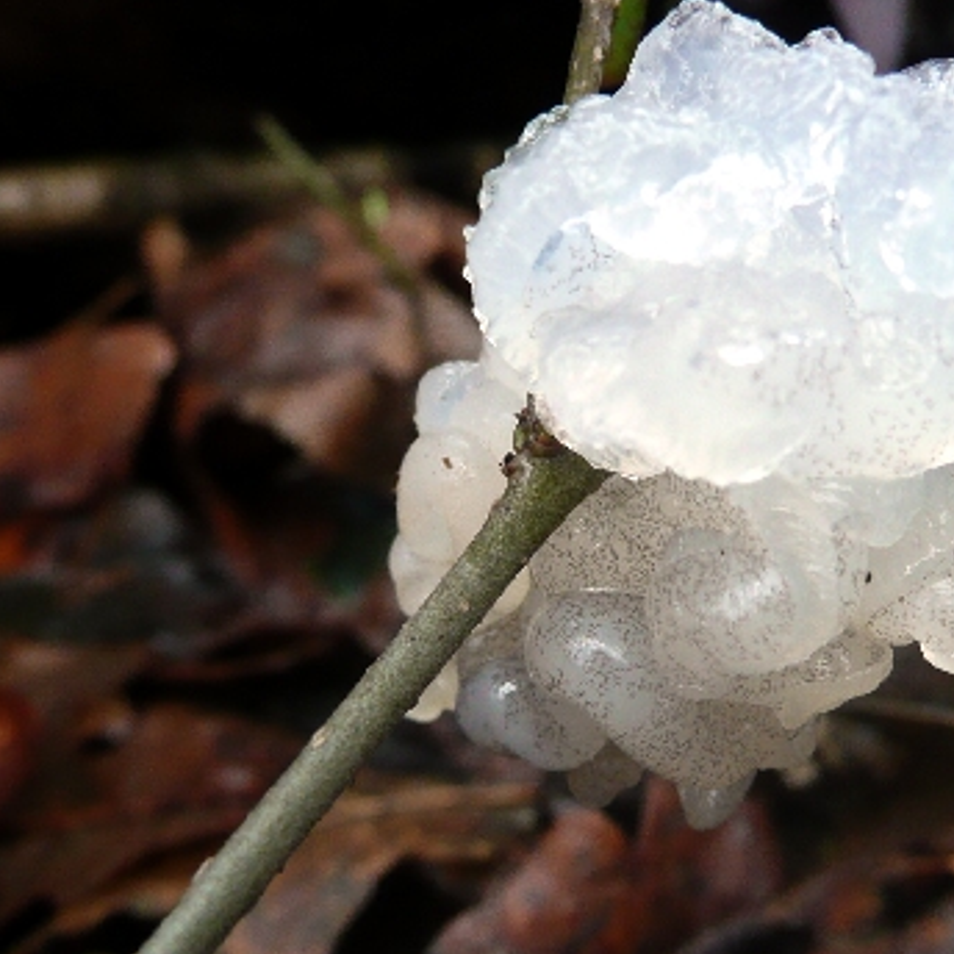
more remote of the thin branch located at (336,198) and the white fungal cap located at (780,384): the thin branch
sensor-to-decaying leaf located at (597,908) distance: 16.0 cm
